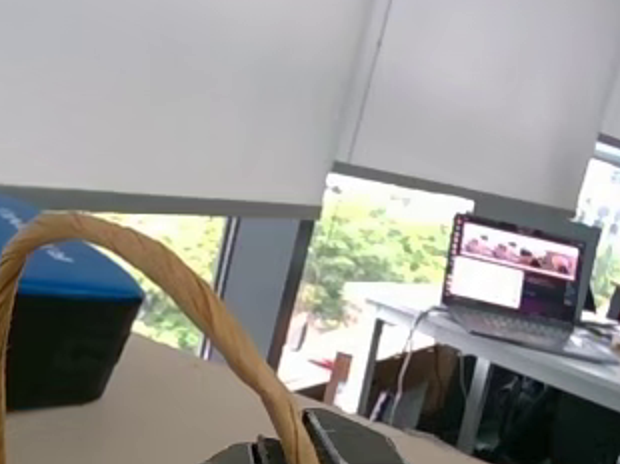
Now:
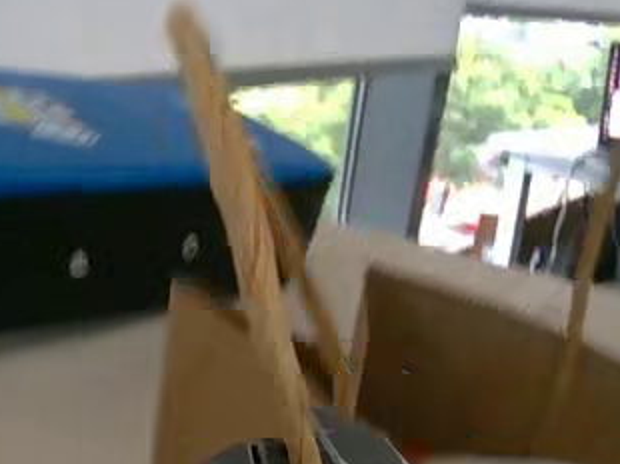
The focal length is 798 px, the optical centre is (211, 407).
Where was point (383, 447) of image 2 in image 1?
on the gripper
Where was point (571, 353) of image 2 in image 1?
out of view
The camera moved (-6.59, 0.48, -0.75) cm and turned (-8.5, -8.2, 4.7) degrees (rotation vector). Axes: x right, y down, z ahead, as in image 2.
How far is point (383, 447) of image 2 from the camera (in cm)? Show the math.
Match in image 1: it moves with the camera, so can't triangulate
Depth by eye ≈ 7.8 cm
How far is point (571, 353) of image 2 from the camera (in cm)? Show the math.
Match in image 1: out of view, so can't triangulate
Depth by eye ≈ 27.6 cm
